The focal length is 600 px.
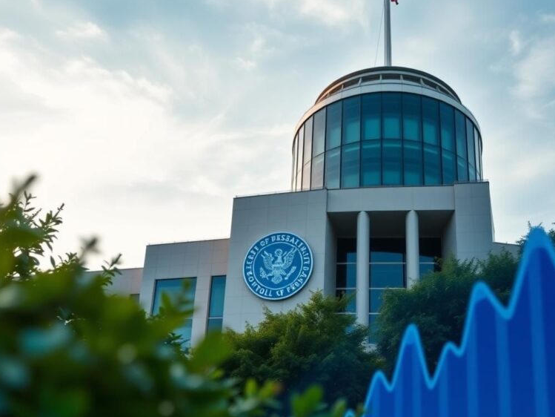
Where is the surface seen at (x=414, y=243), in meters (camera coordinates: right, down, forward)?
(5.69, 1.46, 24.75)

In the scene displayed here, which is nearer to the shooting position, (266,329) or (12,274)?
(12,274)

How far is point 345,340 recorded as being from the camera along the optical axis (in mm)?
18335

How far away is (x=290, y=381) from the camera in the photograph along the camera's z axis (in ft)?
57.9

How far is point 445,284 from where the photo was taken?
19.3 m

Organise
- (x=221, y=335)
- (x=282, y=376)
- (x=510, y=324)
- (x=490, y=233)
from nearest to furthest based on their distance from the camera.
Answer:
(x=221, y=335), (x=510, y=324), (x=282, y=376), (x=490, y=233)

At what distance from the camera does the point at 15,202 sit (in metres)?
1.51

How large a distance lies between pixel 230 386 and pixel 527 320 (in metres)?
3.43

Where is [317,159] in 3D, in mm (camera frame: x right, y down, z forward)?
(2064, -2502, 30782)

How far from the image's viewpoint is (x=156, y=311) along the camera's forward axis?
2626 centimetres

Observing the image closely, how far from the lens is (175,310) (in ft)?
4.00

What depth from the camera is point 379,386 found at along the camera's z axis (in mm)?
6441

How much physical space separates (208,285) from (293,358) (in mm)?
11039

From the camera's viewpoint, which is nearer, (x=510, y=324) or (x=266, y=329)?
(x=510, y=324)

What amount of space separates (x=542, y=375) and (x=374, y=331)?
16.8 meters

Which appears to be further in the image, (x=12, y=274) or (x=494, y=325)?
(x=494, y=325)

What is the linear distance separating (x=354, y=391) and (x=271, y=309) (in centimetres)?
740

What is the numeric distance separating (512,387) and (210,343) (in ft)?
12.4

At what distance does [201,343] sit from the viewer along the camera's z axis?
110 cm

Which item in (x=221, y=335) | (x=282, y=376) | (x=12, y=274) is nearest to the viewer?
(x=221, y=335)

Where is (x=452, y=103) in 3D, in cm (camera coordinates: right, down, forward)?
(903, -541, 3081)

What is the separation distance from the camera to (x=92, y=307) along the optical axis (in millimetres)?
1080

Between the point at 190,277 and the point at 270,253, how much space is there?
4868 mm
